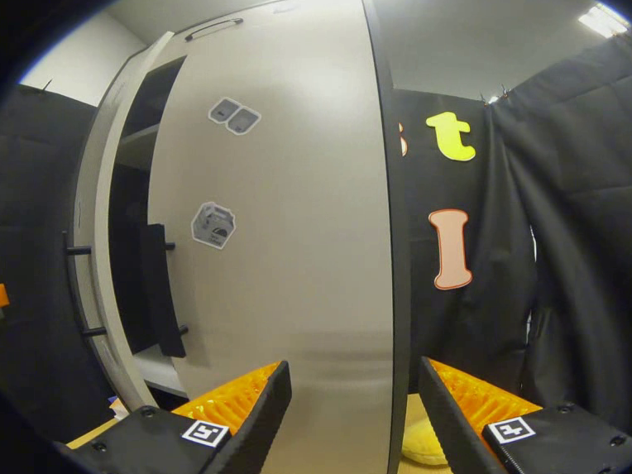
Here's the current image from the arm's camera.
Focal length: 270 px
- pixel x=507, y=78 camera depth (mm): 753
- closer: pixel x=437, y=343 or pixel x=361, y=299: pixel x=361, y=299
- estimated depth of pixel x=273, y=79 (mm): 242
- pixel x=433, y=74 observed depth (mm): 1007
